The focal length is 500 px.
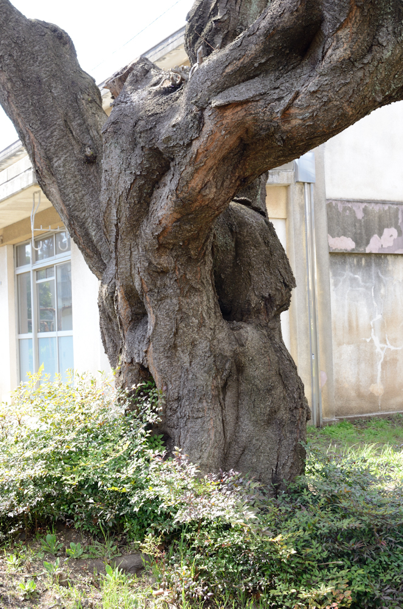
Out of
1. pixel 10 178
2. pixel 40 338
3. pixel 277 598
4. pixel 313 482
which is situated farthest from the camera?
pixel 40 338

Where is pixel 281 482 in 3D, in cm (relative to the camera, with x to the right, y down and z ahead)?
(60, 134, 379)

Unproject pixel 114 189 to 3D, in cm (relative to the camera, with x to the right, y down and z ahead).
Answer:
(-64, -84, 367)

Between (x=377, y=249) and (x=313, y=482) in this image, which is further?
(x=377, y=249)

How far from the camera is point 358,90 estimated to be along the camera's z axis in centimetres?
270

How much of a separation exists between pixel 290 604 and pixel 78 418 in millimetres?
2030

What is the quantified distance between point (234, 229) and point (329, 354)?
4.63 m

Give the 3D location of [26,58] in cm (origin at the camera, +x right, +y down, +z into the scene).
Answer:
(-141, -198, 405)

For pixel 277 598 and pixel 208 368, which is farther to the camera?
pixel 208 368

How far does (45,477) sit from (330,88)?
3126mm

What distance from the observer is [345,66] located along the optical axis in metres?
2.65

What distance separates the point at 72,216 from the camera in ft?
13.7

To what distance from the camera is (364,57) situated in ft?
8.63

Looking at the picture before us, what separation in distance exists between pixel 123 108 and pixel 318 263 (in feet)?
17.1

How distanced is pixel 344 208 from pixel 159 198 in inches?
229

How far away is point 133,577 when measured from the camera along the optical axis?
120 inches

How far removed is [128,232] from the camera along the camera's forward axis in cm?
371

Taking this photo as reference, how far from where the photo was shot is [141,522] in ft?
11.1

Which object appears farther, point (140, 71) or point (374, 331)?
point (374, 331)

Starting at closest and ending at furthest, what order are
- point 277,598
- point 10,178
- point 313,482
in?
point 277,598 < point 313,482 < point 10,178

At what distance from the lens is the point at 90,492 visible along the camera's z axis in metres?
3.47

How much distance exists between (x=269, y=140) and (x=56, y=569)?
9.57 ft

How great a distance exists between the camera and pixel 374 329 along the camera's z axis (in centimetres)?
872
